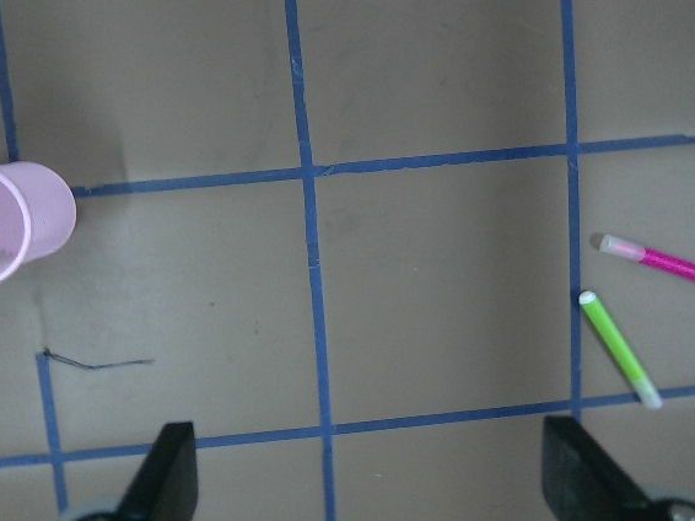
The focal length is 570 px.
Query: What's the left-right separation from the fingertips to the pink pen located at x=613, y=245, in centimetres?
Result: 25 cm right
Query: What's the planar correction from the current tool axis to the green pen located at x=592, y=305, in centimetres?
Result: 23 cm right, 5 cm down
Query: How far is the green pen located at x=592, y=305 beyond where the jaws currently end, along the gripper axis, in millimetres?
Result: around 356 mm
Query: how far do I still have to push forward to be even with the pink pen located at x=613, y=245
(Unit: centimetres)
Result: around 36 cm
